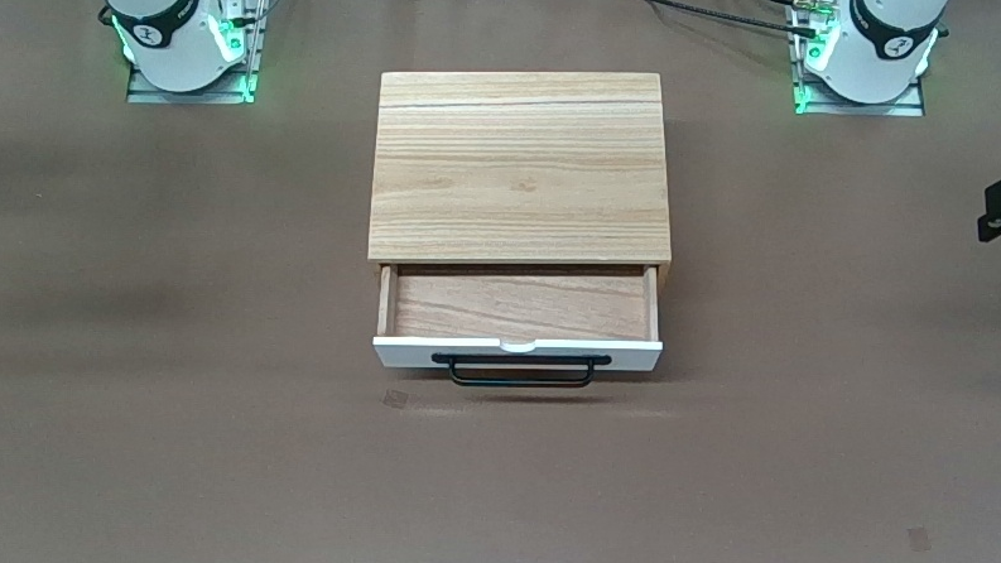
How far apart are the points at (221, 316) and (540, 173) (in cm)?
49.9
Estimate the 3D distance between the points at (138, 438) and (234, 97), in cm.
55.2
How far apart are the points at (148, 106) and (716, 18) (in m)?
0.90
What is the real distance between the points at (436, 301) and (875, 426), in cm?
60.4
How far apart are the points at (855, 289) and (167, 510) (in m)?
0.98
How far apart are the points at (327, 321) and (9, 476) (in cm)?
45.7
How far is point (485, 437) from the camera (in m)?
1.09
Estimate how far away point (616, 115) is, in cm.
100.0
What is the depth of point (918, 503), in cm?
106.5
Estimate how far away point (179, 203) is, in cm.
121.0
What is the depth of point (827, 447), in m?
1.08
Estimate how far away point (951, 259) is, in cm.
117.4
